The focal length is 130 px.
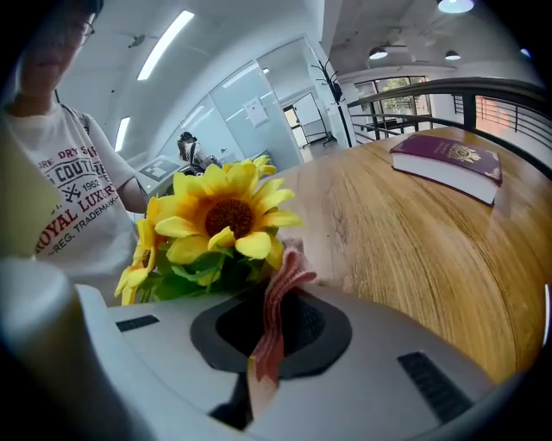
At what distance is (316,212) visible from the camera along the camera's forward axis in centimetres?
25.2

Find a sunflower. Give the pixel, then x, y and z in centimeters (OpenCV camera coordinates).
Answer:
(222,216), at (-4.4, -0.1, 10.3)

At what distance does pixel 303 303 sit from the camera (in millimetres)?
69

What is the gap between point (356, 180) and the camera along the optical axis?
0.266 meters

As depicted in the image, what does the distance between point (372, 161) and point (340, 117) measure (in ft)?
7.524

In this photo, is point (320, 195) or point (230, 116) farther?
point (230, 116)

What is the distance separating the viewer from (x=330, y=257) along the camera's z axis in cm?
16.7

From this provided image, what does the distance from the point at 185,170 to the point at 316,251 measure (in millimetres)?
250

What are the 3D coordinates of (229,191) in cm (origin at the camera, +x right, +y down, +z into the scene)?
(-3.8, -2.1, 10.4)

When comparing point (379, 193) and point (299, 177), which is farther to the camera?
point (299, 177)

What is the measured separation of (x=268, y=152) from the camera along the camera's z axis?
2453mm

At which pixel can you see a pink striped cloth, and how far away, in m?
(273, 319), 0.084 m

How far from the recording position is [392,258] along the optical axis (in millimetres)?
122

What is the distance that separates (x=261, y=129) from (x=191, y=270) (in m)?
2.731

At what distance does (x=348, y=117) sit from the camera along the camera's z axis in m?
1.704

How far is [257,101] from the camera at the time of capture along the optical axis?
1.899 meters

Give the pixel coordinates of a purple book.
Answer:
[450, 159]

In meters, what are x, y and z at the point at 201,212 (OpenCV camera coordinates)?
(-0.061, -0.004, 0.099)

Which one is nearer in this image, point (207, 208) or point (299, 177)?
point (207, 208)

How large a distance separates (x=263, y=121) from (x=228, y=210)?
8.825 ft
